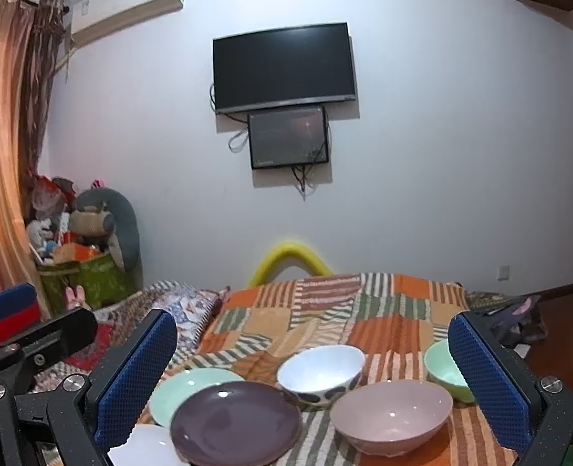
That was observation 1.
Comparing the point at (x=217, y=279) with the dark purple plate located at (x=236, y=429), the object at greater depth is the point at (x=217, y=279).
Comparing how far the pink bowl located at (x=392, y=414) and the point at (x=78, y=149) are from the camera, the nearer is the pink bowl located at (x=392, y=414).
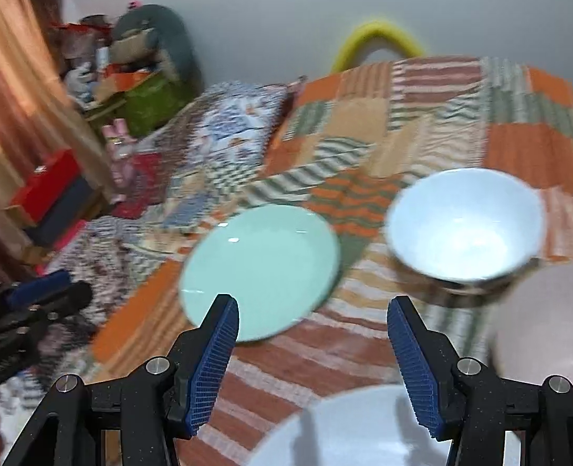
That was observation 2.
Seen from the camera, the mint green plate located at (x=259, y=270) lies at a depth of thirty-seven centimetres.
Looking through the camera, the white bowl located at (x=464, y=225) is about thirty centimetres away.
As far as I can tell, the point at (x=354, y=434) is nineteen centimetres from the camera.
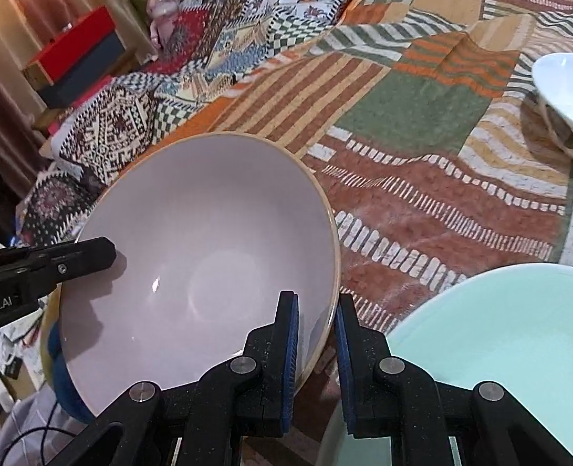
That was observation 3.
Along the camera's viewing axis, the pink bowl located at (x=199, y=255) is nineteen centimetres out.
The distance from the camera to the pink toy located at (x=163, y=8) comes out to sixty-seven centimetres.
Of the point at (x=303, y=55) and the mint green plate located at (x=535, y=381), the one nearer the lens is the mint green plate located at (x=535, y=381).
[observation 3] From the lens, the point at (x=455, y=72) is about twenty-five centimetres away.
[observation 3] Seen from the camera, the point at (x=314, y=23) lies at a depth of forty-nine centimetres.
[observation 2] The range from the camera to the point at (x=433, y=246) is twenty-nine centimetres.
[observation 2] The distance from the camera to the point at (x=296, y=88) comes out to seventy-nine centimetres.
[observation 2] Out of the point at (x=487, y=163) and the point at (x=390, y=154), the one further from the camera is the point at (x=390, y=154).
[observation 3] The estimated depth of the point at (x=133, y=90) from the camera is sixty centimetres.
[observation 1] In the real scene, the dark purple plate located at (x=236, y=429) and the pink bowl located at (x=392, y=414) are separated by twenty-three centimetres, point to point.
